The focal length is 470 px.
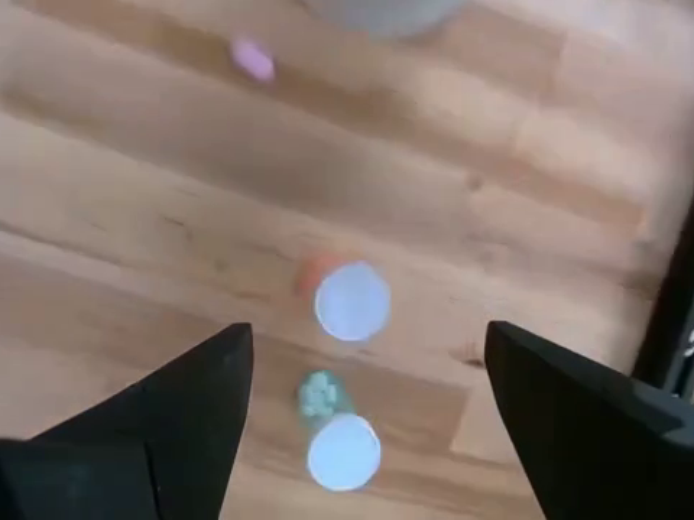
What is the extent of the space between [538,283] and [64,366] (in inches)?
9.02

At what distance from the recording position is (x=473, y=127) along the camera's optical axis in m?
0.228

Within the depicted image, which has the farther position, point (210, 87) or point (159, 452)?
point (210, 87)

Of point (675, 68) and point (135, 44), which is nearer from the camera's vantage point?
point (135, 44)

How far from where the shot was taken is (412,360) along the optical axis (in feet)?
0.763

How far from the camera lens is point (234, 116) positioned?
206mm

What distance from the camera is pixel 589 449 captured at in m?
0.072

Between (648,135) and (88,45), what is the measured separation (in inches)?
10.74

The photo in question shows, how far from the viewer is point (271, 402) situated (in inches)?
8.70

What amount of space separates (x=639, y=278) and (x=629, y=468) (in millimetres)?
224

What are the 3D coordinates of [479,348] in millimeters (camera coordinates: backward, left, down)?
(-239, -67, 45)

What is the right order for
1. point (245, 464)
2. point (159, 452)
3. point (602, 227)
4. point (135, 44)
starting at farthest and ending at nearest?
1. point (602, 227)
2. point (245, 464)
3. point (135, 44)
4. point (159, 452)

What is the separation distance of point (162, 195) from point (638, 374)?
0.258m

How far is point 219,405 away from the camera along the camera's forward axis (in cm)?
8.1

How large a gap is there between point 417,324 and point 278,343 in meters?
0.068

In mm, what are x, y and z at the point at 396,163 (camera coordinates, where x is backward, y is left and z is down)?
(-223, -23, -45)

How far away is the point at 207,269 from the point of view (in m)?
0.210

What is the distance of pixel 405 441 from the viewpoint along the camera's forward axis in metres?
0.236

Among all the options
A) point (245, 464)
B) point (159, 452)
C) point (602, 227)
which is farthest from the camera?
point (602, 227)

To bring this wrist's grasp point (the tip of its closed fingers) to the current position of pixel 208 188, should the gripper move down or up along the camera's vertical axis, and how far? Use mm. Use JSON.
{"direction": "up", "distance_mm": 50}

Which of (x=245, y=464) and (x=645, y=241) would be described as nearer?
(x=245, y=464)

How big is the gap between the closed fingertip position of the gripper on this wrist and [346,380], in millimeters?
124

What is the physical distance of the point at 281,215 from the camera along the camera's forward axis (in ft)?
0.703

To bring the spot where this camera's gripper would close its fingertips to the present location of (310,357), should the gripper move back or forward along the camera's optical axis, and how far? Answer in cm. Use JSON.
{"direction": "forward", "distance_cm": 11.3}

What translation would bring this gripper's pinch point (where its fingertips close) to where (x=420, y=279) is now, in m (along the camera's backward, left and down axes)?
(-0.120, -0.028, -0.009)

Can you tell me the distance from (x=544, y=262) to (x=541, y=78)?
0.299ft

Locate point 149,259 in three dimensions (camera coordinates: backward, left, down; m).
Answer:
(-0.205, 0.088, 0.000)
